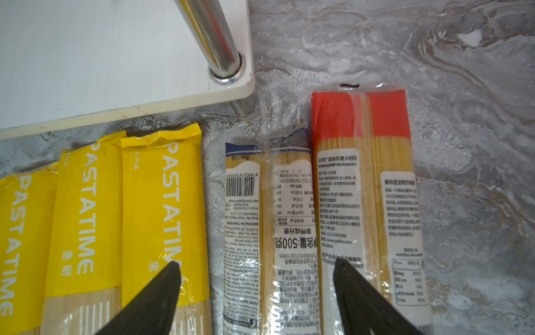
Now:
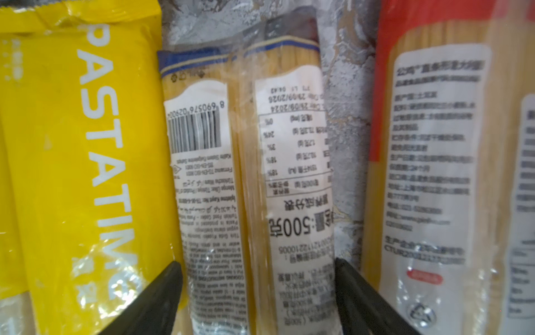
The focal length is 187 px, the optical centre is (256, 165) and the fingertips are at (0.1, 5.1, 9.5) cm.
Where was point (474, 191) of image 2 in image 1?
[362, 224]
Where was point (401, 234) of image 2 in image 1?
[328, 250]
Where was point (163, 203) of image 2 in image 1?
[197, 232]
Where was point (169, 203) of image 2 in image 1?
[201, 232]
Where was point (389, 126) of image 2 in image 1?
[318, 188]
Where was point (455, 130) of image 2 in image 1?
[347, 190]
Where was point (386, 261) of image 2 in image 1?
[324, 268]
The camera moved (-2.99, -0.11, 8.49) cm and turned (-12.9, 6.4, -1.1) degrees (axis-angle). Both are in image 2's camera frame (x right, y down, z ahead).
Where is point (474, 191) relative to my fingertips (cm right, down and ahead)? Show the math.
Same point in image 1: (362, 224)
Lens distortion: small
With the camera's turn undone = (362, 224) rotated by (12.9, -6.4, 1.1) degrees = (331, 180)
Parallax in x = 331 - 474 = -143 px
Pixels from centre = 331 - 256 = 75 px
Depth = (focal length × move right - pixels from centre × move ahead) / parallax = (187 × (-2.99) - 75 × 8.49) / (-143) = (-559.13 - 636.75) / (-143) = -1195.88 / (-143) = 8.4 cm
Right of the camera = (x - centre x) × depth / focal length = (474 - 256) × 8.4 / 187 = 9.8 cm
Down from the camera = (y - centre y) × depth / focal length = (191 - 165) × 8.4 / 187 = 1.2 cm
From the fingertips = (right, down, depth) - fingertips = (9.8, 1.2, 8.4) - (0.1, 5.1, 9.5) = (9.7, -3.9, -1.1) cm
Between the fingers? no
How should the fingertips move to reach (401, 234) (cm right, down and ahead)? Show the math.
Same point in image 1: (328, 250)
Lens distortion: small
With the camera's turn undone = (328, 250) rotated by (12.9, -6.4, 1.1) degrees = (300, 202)
Parallax in x = 300 - 401 = -101 px
Pixels from centre = 300 - 256 = 44 px
Depth = (focal length × move right - pixels from centre × move ahead) / parallax = (187 × (-2.99) - 44 × 8.49) / (-101) = (-559.13 - 373.56) / (-101) = -932.69 / (-101) = 9.2 cm
Right of the camera ≈ 7.2 cm
Down from the camera ≈ 3.2 cm
From the fingertips = (right, down, depth) - fingertips = (7.2, 3.2, 9.2) - (0.1, 5.1, 9.5) = (7.1, -1.9, -0.3) cm
Between the fingers? no
